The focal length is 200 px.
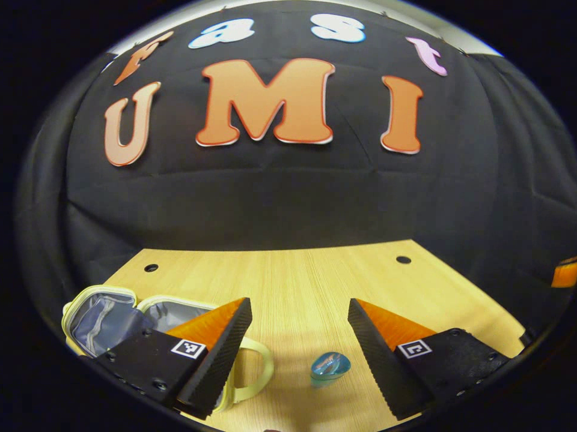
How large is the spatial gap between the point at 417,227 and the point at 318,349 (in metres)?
0.641

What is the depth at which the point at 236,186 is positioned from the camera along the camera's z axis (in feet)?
1.793

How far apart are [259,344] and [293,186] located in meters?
0.466

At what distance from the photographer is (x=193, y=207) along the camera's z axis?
0.556 m

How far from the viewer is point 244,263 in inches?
23.46

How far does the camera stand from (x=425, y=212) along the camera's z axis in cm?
62.8

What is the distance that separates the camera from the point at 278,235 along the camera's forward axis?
0.628 metres

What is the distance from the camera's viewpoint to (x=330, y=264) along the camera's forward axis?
58.6cm

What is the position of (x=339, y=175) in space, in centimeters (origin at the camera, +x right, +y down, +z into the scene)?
(15.2, -14.0, 55.5)

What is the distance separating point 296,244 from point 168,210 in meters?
0.458

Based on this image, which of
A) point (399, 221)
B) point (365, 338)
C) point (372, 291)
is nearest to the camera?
point (365, 338)

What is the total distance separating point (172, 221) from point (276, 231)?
1.205 feet

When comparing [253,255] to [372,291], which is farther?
[253,255]

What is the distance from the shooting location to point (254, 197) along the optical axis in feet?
1.860

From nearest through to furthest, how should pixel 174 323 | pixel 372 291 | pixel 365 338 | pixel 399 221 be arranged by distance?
pixel 365 338
pixel 174 323
pixel 372 291
pixel 399 221

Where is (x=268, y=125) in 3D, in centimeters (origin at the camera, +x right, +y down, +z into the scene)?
(-5.6, -27.6, 46.4)

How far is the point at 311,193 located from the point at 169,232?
0.513 metres

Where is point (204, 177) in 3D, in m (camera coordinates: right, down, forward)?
(-0.250, -0.130, 0.523)

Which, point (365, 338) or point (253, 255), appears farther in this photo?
point (253, 255)

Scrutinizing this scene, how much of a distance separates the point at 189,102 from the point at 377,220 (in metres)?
0.753

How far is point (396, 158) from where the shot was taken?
1.788 ft

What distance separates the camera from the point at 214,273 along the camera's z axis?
1.749ft

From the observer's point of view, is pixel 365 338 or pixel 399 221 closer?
pixel 365 338
